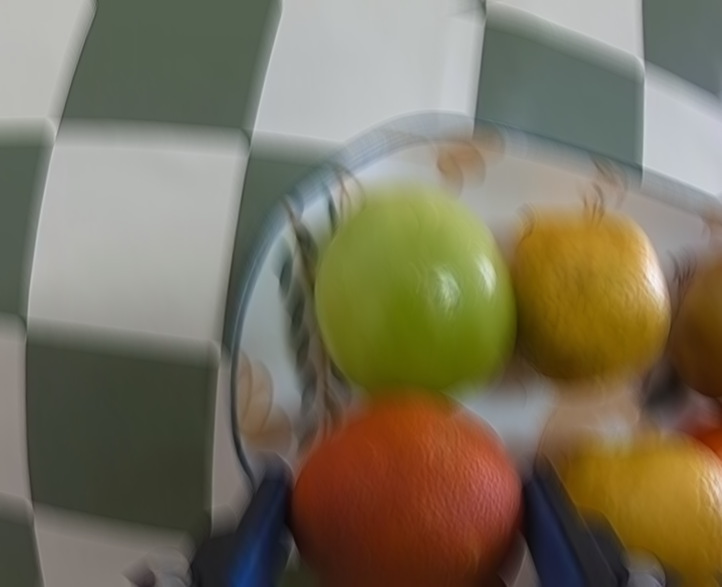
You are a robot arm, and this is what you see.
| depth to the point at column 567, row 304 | 127 mm |
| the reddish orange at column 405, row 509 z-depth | 87 mm |
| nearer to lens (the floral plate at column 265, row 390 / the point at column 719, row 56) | The floral plate at column 265, row 390 |
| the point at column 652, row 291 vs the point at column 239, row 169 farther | The point at column 239, row 169 |
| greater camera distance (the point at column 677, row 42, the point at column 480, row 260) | The point at column 677, row 42 |
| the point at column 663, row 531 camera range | 119 mm |
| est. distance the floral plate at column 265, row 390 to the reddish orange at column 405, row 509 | 73 mm |
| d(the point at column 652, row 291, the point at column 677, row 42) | 158 mm |
